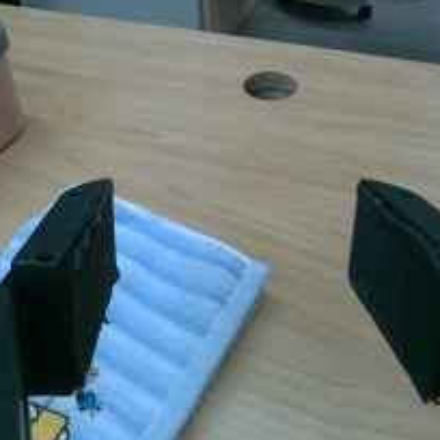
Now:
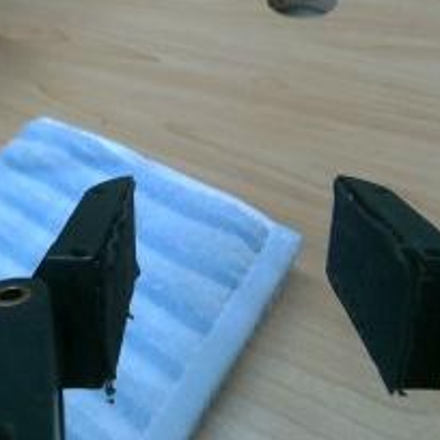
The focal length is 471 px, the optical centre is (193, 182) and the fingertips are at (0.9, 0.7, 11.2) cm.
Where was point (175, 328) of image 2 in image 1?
[182, 333]
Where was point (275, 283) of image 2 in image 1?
[251, 302]
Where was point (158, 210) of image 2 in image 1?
[167, 252]
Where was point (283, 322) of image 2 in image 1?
[260, 331]
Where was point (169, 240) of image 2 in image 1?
[175, 273]
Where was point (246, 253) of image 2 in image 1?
[231, 280]
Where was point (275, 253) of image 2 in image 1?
[251, 280]
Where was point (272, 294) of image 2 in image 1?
[250, 310]
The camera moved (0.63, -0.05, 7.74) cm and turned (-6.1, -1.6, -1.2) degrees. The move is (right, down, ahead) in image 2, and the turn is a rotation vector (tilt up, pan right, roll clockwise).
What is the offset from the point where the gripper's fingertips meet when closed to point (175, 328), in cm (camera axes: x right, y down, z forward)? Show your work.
Same point in image 1: (182, 333)
Lens distortion: small
Corrected for the turn = (182, 333) rotated by (6.1, 1.6, 1.2) degrees = (193, 279)
Parallax in y = 279 - 328 = -49 px
Pixels from centre = 279 - 182 = 97 px
Depth = (focal length × move down - pixels from centre × move ahead) / parallax = (471 × (-0.05) - 97 × 7.74) / (-49) = (-23.55 - 750.78) / (-49) = -774.33 / (-49) = 15.8 cm
Right of the camera = (x - centre x) × depth / focal length = (175 - 193) × 15.8 / 471 = -0.6 cm
Down from the camera = (y - centre y) × depth / focal length = (328 - 182) × 15.8 / 471 = 4.9 cm
Offset = (right, down, depth) - fingertips = (-0.6, 4.9, 15.8) - (0.9, 0.7, 11.2) = (-1.5, 4.2, 4.6) cm
Between the fingers? no
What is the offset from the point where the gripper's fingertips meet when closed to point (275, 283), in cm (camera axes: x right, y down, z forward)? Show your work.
Same point in image 1: (251, 302)
Lens distortion: small
Corrected for the turn = (251, 302) rotated by (6.1, 1.6, 1.2) degrees = (261, 251)
Parallax in y = 251 - 283 = -32 px
Pixels from centre = 251 - 182 = 69 px
Depth = (focal length × move down - pixels from centre × move ahead) / parallax = (471 × (-0.05) - 69 × 7.74) / (-32) = (-23.55 - 534.06) / (-32) = -557.61 / (-32) = 17.4 cm
Right of the camera = (x - centre x) × depth / focal length = (275 - 193) × 17.4 / 471 = 3.0 cm
Down from the camera = (y - centre y) × depth / focal length = (283 - 182) × 17.4 / 471 = 3.7 cm
Offset = (right, down, depth) - fingertips = (3.0, 3.7, 17.4) - (0.9, 0.7, 11.2) = (2.1, 3.0, 6.2) cm
Between the fingers? no
